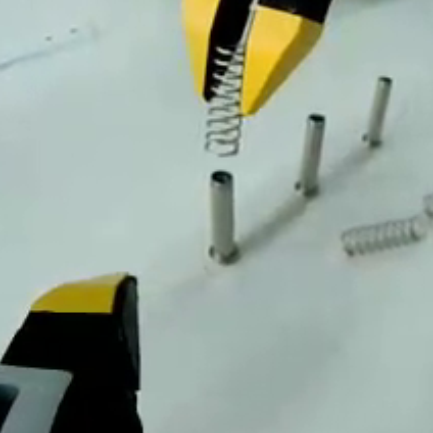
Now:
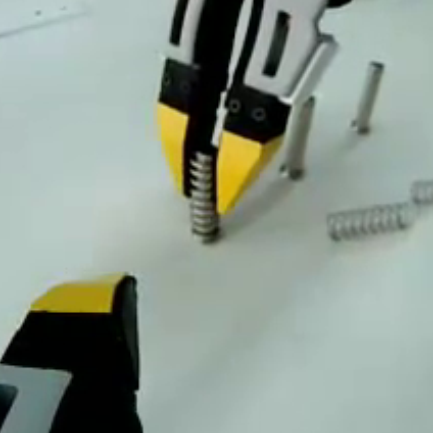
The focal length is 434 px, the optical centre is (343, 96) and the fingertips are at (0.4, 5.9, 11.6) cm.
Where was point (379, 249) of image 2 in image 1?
[391, 263]
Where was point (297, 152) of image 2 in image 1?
[311, 170]
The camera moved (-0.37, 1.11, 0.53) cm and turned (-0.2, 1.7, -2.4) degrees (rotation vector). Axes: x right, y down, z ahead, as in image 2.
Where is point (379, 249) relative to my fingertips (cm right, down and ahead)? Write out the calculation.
Match in image 1: (391, 263)
Lens distortion: too large to triangulate
Estimated depth ≈ 24.0 cm
Right of the camera ≈ 2.1 cm
Down from the camera ≈ 8.9 cm
From the fingertips = (right, down, depth) - fingertips = (2.1, 8.9, 24.0) - (0.4, 5.9, 11.6) = (1.7, 3.0, 12.4) cm
Between the fingers? no
